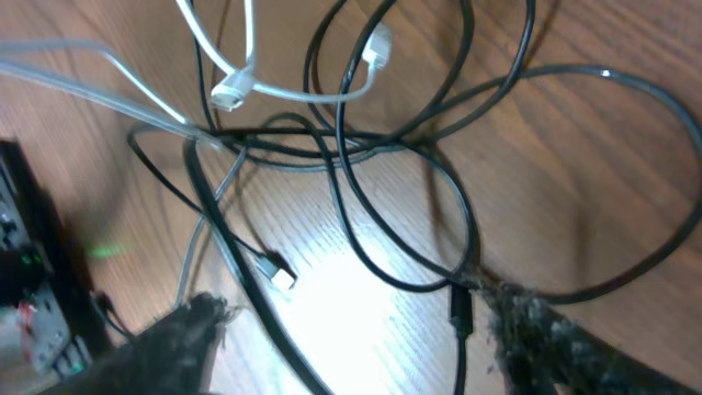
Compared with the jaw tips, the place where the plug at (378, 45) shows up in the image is higher.
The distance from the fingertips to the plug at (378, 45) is 8 in.
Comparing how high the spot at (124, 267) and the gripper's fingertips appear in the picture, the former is higher.
